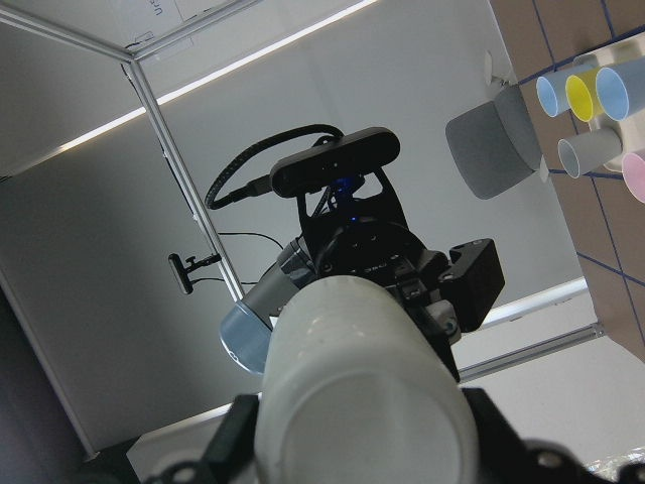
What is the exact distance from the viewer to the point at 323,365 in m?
0.136

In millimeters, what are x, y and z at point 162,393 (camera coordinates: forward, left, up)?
(2796, 965, -905)

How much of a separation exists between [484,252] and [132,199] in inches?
103.18

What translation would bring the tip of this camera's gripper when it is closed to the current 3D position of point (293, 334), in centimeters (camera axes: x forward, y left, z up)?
(0.3, 2.2, 2.6)

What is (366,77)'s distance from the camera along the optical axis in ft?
7.869

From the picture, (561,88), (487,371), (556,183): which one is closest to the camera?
(561,88)

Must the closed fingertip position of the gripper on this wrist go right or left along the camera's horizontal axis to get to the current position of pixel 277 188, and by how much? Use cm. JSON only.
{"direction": "left", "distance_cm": 4.3}

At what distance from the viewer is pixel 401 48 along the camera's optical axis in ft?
7.720

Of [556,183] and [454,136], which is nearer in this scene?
[556,183]

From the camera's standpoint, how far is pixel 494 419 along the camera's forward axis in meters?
0.129

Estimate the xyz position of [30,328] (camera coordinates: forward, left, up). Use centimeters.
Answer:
(281.7, 177.2, -52.0)

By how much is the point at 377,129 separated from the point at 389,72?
7.327 ft

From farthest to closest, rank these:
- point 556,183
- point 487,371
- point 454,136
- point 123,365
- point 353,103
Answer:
point 123,365, point 353,103, point 454,136, point 487,371, point 556,183

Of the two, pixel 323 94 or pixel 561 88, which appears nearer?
pixel 561 88

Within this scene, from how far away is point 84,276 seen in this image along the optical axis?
2719mm

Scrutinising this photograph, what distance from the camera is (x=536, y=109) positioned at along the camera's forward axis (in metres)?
1.143

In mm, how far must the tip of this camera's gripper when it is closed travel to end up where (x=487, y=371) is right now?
1325

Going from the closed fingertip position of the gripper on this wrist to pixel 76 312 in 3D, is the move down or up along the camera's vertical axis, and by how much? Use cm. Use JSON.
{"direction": "down", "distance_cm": 35.6}

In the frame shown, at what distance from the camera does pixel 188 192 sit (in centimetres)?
132.6

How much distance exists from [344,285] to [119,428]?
10.417 ft

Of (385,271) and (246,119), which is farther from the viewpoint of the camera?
(246,119)

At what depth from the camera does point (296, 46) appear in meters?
2.411

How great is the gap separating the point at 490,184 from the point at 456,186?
28.6 centimetres

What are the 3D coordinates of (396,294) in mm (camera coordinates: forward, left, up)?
(249, -38, -28)

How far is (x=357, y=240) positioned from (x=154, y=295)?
261.3cm

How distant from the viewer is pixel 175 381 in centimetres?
277.0

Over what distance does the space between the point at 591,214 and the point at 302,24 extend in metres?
1.822
